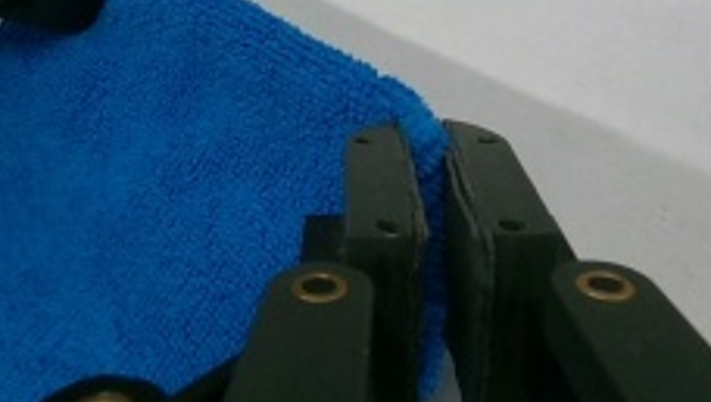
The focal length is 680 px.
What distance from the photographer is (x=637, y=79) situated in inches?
5.38

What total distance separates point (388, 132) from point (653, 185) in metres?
0.055

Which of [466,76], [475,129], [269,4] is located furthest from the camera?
[269,4]

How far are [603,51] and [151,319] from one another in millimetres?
108

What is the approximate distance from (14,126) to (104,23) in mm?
36

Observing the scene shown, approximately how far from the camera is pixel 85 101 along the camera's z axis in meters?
0.169

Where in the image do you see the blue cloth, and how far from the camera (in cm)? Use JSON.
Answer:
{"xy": [88, 213], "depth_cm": 15.9}

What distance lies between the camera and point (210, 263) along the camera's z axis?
0.439 feet

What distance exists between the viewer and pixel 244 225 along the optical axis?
0.438 ft

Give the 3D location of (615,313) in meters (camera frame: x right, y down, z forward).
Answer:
(0.025, 0.011, 0.067)

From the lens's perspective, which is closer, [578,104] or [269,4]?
[578,104]

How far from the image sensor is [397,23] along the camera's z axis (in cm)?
16.5

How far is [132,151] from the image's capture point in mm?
161

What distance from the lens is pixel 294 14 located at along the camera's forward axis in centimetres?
17.8

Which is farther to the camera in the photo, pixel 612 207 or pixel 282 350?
pixel 612 207

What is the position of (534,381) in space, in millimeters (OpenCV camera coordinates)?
(20, 20, 79)

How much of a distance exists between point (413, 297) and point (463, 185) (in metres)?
0.020

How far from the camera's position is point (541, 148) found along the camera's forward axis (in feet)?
0.452
